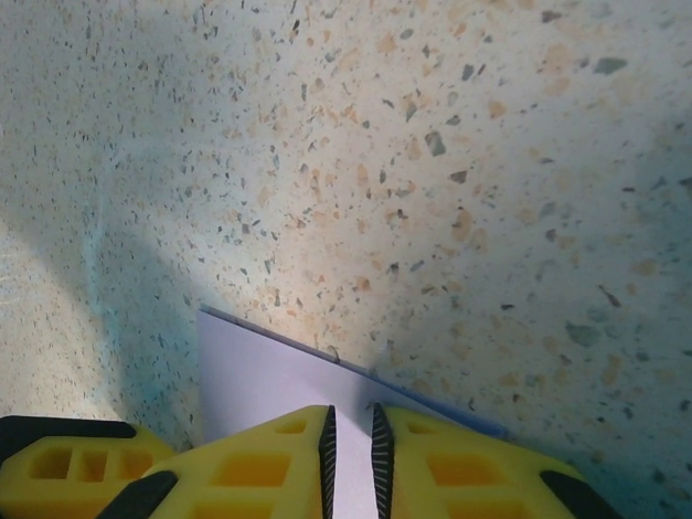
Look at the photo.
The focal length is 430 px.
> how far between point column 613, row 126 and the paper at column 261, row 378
Approximately 0.100 metres.
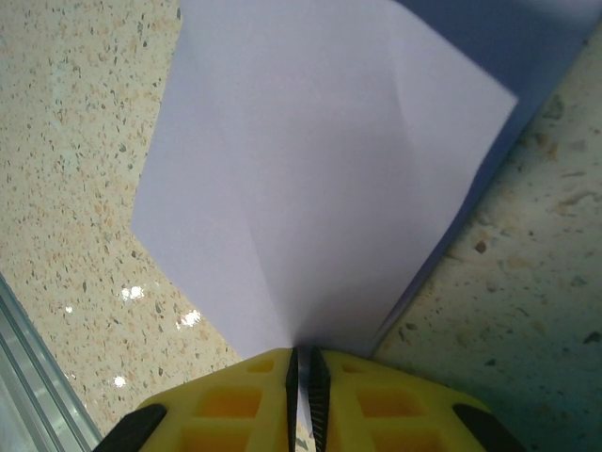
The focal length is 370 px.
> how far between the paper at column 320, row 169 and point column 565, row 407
Approximately 0.064 metres.
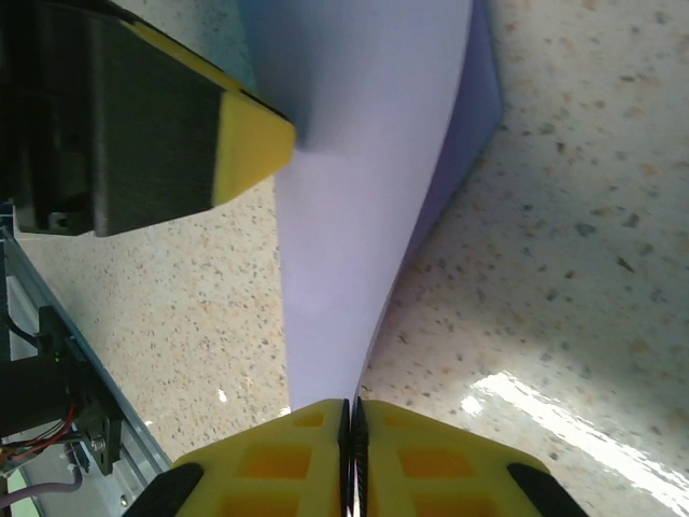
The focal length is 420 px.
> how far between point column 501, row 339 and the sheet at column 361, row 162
Approximately 0.073 metres.
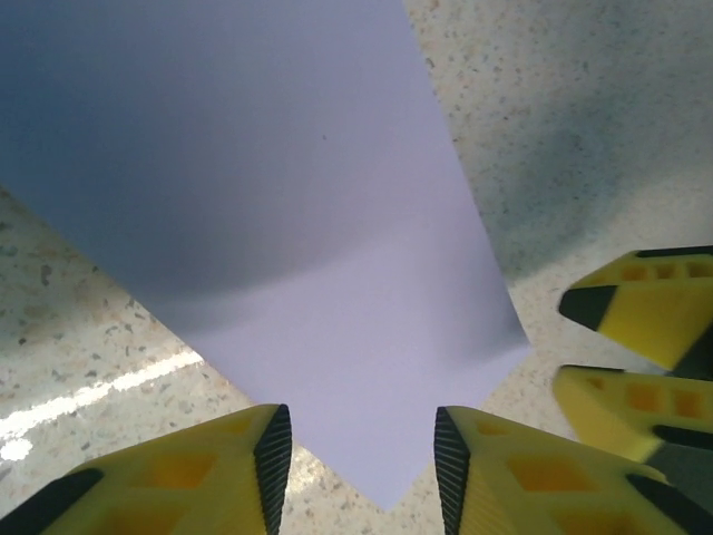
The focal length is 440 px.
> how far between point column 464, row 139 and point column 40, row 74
Approximately 0.141 metres.
